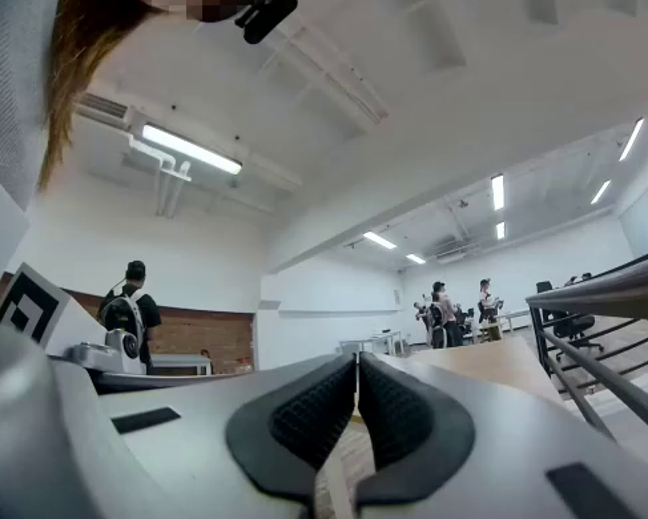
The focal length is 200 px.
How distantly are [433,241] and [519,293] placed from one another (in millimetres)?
3210

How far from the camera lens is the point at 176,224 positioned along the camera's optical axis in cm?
304.3

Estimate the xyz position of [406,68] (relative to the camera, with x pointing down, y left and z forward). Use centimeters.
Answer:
(-232.6, -91.2, 172.4)

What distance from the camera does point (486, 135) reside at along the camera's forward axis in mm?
1360

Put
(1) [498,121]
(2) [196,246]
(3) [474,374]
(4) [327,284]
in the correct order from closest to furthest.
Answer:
1. (3) [474,374]
2. (1) [498,121]
3. (2) [196,246]
4. (4) [327,284]

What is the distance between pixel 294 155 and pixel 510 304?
682.5 cm

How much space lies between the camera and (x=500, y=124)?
4.085ft

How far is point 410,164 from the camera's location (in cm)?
196.0

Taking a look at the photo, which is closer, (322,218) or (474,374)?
(474,374)

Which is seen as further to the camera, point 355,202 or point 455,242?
point 455,242

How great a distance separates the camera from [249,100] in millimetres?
2091

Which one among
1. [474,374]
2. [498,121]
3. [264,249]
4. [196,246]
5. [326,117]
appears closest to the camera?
[474,374]

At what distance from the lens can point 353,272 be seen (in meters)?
5.682

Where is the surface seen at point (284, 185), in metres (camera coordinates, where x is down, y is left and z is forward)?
(-1.248, 0.699, 3.321)

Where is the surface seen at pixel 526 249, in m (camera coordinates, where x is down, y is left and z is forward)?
(-0.251, -5.971, 4.224)

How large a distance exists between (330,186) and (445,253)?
16.922ft

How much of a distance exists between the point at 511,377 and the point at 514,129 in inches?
82.04

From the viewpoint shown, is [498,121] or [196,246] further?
[196,246]

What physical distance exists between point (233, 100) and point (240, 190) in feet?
5.352

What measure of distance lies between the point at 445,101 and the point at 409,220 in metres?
3.194

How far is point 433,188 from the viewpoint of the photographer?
1752mm

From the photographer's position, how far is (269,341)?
3617 millimetres

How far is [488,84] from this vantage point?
1.289 m
